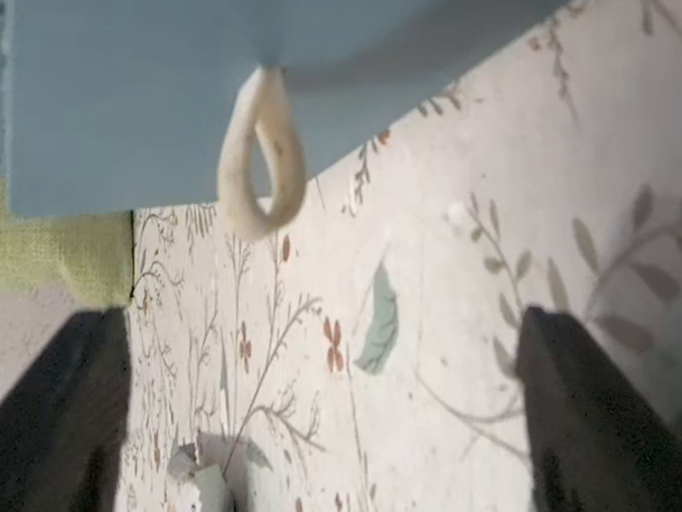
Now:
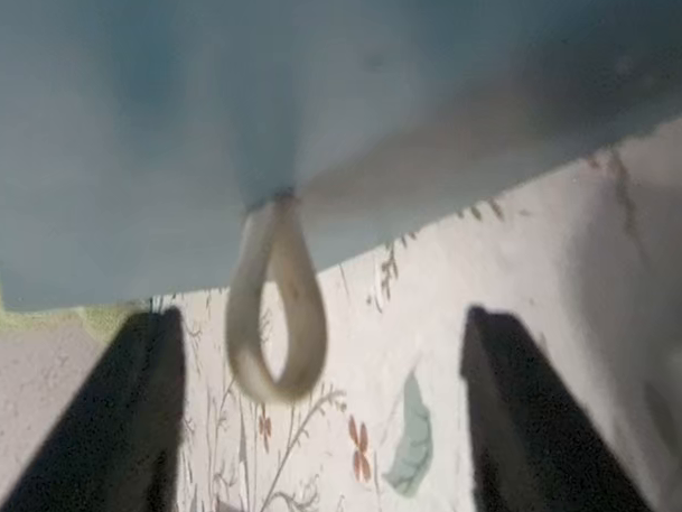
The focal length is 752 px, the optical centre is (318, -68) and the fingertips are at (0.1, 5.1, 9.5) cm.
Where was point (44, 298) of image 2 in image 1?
[57, 202]
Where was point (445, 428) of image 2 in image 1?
[409, 305]
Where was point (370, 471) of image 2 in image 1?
[342, 361]
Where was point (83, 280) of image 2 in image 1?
[93, 182]
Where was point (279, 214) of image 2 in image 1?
[268, 77]
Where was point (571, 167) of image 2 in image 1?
[516, 48]
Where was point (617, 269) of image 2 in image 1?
[553, 131]
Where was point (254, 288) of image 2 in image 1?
[246, 135]
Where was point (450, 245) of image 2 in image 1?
[415, 143]
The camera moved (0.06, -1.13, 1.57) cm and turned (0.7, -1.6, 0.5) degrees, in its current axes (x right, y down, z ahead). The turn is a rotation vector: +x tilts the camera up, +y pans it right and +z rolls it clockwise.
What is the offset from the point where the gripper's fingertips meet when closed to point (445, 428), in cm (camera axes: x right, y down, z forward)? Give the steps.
Match in image 1: (409, 305)
Lens distortion: small
Without the rotation = (409, 305) rotated by (-0.7, 1.6, -0.5) degrees = (434, 317)
Disparity in y = 317 - 428 = -111 px
Pixels from centre = 317 - (-68) = 385 px
Depth = (focal length * move down - pixels from centre * move ahead) / disparity = (752 * (-1.13) - 385 * 1.57) / (-111) = (-849.76 - 604.45) / (-111) = -1454.21 / (-111) = 13.1 cm
Right of the camera ≈ 2.2 cm
Down from the camera ≈ 8.1 cm
Offset = (right, down, depth) - fingertips = (2.2, 8.1, 13.1) - (0.1, 5.1, 9.5) = (2.1, 3.0, 3.6) cm
If I closed now, would that point be between the fingertips? no
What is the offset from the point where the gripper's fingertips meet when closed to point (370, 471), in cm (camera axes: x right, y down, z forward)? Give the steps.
Match in image 1: (342, 361)
Lens distortion: small
Without the rotation = (342, 361) rotated by (-0.7, 1.6, -0.5) degrees = (367, 374)
Disparity in y = 374 - 471 = -97 px
Pixels from centre = 374 - (-68) = 442 px
Depth = (focal length * move down - pixels from centre * move ahead) / disparity = (752 * (-1.13) - 442 * 1.57) / (-97) = (-849.76 - 693.94) / (-97) = -1543.7 / (-97) = 15.9 cm
Right of the camera ≈ 1.1 cm
Down from the camera ≈ 10.6 cm
Offset = (right, down, depth) - fingertips = (1.1, 10.6, 15.9) - (0.1, 5.1, 9.5) = (1.0, 5.5, 6.4) cm
If I closed now, would that point be between the fingertips? no
